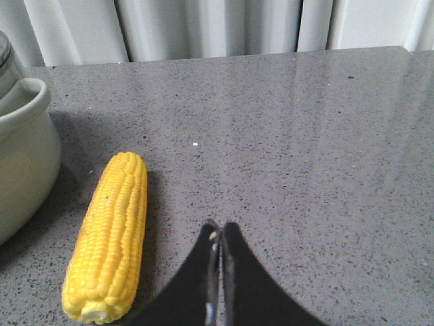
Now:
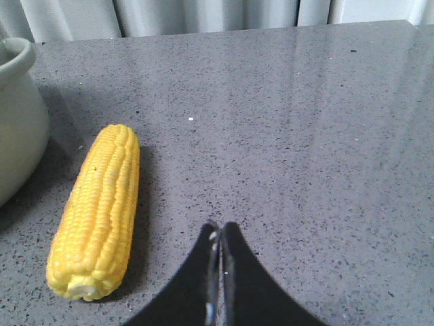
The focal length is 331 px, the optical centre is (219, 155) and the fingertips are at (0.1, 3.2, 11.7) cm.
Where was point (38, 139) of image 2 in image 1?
[51, 167]
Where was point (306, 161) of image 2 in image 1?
[305, 187]
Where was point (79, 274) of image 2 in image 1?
[93, 300]
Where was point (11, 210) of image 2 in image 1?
[25, 234]
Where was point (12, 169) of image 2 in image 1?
[28, 197]
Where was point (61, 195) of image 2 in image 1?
[72, 220]
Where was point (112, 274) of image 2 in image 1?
[123, 299]
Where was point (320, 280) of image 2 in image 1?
[318, 305]
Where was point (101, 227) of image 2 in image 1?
[113, 254]
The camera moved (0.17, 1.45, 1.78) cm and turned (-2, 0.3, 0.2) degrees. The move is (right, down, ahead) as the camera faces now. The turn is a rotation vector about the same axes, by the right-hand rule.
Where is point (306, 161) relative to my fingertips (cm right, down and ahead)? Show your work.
Match in image 1: (305, 187)
Lens distortion: small
Corrected for the turn = (305, 187) rotated by (2, -0.3, -0.2) degrees = (303, 175)
Parallax in y = 175 - 161 = 14 px
Pixels from centre = 175 - 155 = 20 px
Depth = (focal length * move down - pixels from centre * move ahead) / parallax = (331 * 1.45 - 20 * 1.78) / 14 = (479.95 - 35.6) / 14 = 444.35 / 14 = 31.7 cm
Right of the camera = (x - centre x) * depth / focal length = (306 - 219) * 31.7 / 331 = 8.3 cm
Down from the camera = (y - centre y) * depth / focal length = (161 - 155) * 31.7 / 331 = 0.6 cm
From the fingertips = (right, down, depth) - fingertips = (8.3, 0.6, 31.7) - (0.1, 3.2, 11.7) = (8.2, -2.6, 20.0) cm
Between the fingers? no
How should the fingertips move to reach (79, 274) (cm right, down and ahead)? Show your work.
Match in image 1: (93, 300)
Lens distortion: small
Corrected for the turn = (93, 300) rotated by (2, -0.3, -0.2) degrees = (93, 287)
Parallax in x = 93 - 79 = 14 px
Pixels from centre = 93 - 219 = -126 px
Depth = (focal length * move right - pixels from centre * move ahead) / parallax = (331 * 0.17 - (-126) * 1.78) / 14 = (56.27 - (-224.28)) / 14 = 280.55 / 14 = 20.0 cm
Right of the camera = (x - centre x) * depth / focal length = (79 - 219) * 20.0 / 331 = -8.5 cm
Down from the camera = (y - centre y) * depth / focal length = (274 - 155) * 20.0 / 331 = 7.2 cm
From the fingertips = (right, down, depth) - fingertips = (-8.5, 7.2, 20.0) - (0.1, 3.2, 11.7) = (-8.6, 4.0, 8.3) cm
Between the fingers? no
